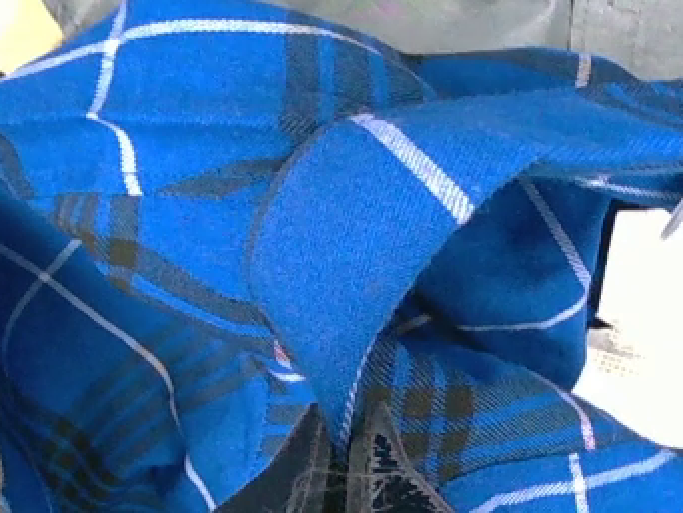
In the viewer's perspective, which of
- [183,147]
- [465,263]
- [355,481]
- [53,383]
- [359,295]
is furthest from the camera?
[53,383]

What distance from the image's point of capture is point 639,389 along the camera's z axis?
225 mm

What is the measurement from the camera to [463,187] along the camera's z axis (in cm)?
12.2

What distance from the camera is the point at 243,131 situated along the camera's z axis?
180 mm

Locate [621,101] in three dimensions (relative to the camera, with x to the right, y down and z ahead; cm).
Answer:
(5.5, -3.0, 14.9)

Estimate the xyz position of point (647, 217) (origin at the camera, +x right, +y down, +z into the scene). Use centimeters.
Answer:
(8.2, -1.0, 20.5)

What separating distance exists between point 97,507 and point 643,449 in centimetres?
22.0

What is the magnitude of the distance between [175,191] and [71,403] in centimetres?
15.6

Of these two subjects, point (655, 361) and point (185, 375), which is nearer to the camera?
point (655, 361)

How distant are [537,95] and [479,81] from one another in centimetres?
6.2

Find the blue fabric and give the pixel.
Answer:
(245,261)

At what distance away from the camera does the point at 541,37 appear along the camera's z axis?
0.764 feet

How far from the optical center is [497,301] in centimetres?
21.1

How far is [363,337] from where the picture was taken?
0.125 m

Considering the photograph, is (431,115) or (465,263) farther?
(465,263)

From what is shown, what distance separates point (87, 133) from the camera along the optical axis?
7.47 inches

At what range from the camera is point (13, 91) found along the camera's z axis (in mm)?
195

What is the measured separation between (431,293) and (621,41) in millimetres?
113
